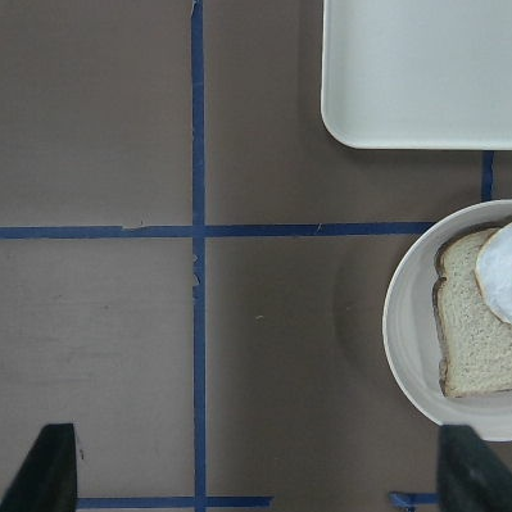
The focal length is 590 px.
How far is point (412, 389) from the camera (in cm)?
48.8
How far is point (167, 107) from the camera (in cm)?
48.7
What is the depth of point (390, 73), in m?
0.483
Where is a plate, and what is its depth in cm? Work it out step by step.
Location: (503, 416)
Opposite edges: (497, 200), (497, 440)
Apparent span = 440 - 200 = 240 px
Physical span ≈ 19.8 cm
Distance = focal length * physical span / apparent span = 590 * 19.8 / 240 = 48.7 cm
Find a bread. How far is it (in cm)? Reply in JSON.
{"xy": [489, 357], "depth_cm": 48.7}
